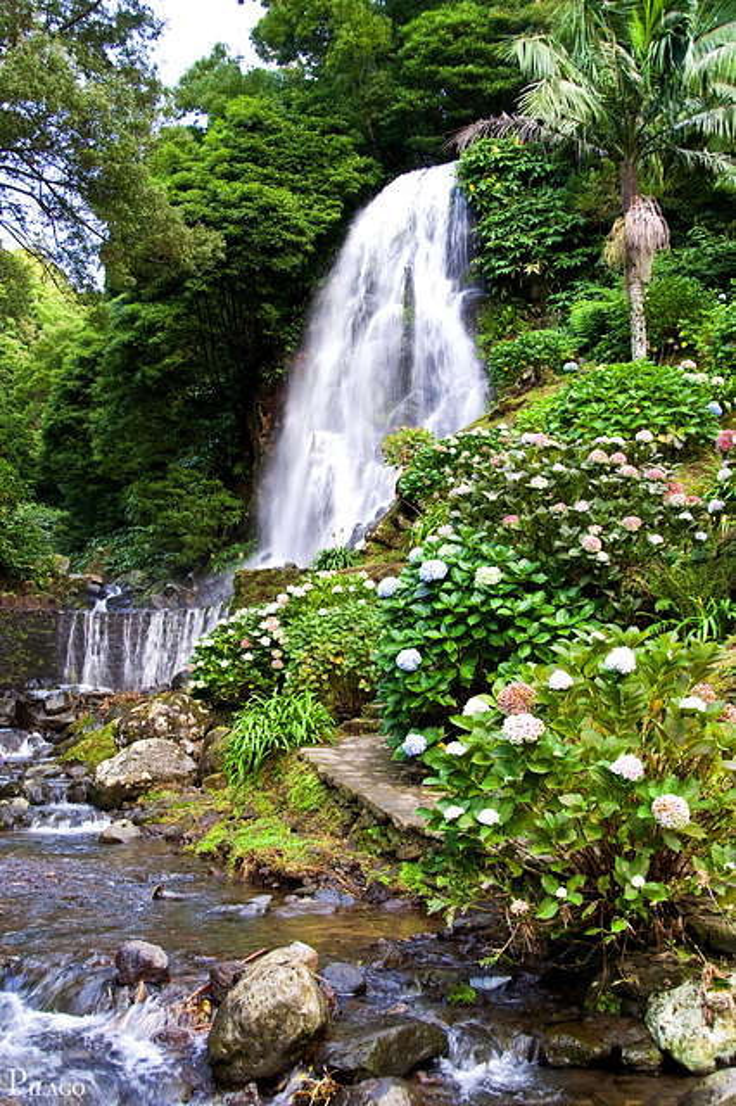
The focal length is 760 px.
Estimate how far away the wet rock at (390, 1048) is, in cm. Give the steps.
Edges: (317, 1053), (448, 1043)
True size ~ 39.1 cm
Size in pixels = sqrt((448 - 317)**2 + (1053 - 1043)**2) = 131 px
Distance from the camera = focal length * true size / size in pixels = 760 * 39.1 / 131 = 226.8 cm
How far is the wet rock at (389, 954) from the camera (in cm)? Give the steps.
Edges: (370, 954), (408, 954)
True size ~ 14.3 cm
Size in pixels = 408 - 370 = 38 px
Distance from the camera = focal length * true size / size in pixels = 760 * 14.3 / 38 = 286.0 cm
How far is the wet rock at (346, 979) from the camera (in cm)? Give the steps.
Edges: (322, 977), (365, 977)
True size ~ 15.5 cm
Size in pixels = 365 - 322 = 43 px
Distance from the camera = focal length * true size / size in pixels = 760 * 15.5 / 43 = 274.0 cm
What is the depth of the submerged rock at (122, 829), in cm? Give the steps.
Edges: (99, 837), (141, 835)
True size ~ 30.1 cm
Size in pixels = sqrt((141 - 99)**2 + (837 - 835)**2) = 42 px
Distance from the camera = focal length * true size / size in pixels = 760 * 30.1 / 42 = 544.7 cm
